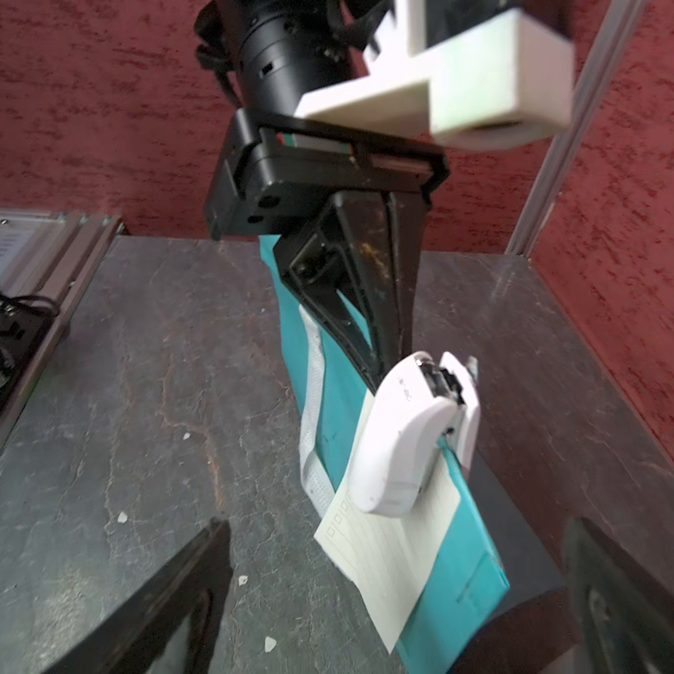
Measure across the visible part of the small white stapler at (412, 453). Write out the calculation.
Real size ≈ 5.1 cm
Edge pixels: (395, 516), (438, 365)
Size in the image = sqrt((438 - 395)^2 + (516 - 365)^2) = 157 px
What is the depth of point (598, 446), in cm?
46.8
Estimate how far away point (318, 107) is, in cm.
13.6
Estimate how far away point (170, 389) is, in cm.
41.3
